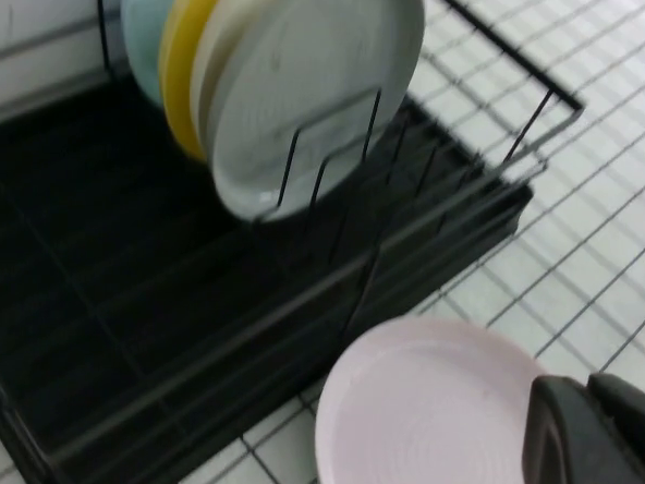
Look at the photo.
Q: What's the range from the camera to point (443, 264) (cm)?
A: It's about 52.1 cm away.
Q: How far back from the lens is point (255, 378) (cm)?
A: About 43.3 cm from the camera.
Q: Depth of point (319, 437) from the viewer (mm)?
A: Maybe 411 mm.
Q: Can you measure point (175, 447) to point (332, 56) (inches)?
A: It comes to 10.5 in.
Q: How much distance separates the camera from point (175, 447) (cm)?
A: Roughly 39.8 cm from the viewpoint.
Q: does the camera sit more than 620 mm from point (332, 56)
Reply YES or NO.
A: NO
